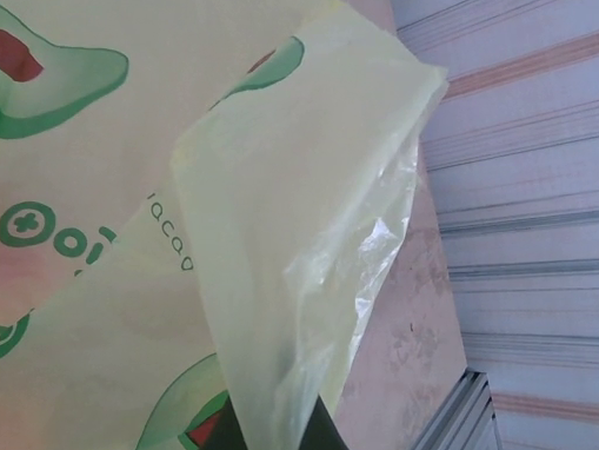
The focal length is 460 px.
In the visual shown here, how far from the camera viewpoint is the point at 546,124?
0.662 metres

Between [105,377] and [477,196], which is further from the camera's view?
[477,196]

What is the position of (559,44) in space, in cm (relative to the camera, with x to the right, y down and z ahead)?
(35.0, -24.4, 63.1)

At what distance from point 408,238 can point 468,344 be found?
283mm

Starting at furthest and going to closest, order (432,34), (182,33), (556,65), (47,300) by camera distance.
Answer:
(432,34), (556,65), (182,33), (47,300)

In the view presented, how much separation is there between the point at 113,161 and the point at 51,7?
0.338 ft

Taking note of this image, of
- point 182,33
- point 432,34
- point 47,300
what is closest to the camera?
point 47,300

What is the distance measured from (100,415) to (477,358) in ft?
2.282

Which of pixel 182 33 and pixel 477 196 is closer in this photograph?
pixel 182 33

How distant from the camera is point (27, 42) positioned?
25.7 cm

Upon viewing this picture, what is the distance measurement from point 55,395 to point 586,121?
2.267 feet

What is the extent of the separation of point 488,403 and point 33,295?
75.9 centimetres

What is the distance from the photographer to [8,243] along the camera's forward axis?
9.46 inches

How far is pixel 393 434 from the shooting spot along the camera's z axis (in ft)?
1.790

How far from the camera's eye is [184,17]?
1.183ft

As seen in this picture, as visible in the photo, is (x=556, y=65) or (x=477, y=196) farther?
(x=477, y=196)

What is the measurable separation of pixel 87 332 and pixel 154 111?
0.528 ft

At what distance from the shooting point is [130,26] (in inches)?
12.51

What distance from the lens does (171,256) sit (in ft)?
0.982

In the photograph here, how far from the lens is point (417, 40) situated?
73.5 centimetres

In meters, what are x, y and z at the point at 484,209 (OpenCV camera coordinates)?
(0.289, -0.026, 0.738)

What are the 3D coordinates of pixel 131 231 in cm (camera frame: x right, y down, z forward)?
(-11.0, 0.4, 29.2)

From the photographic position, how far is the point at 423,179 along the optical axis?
2.306 ft
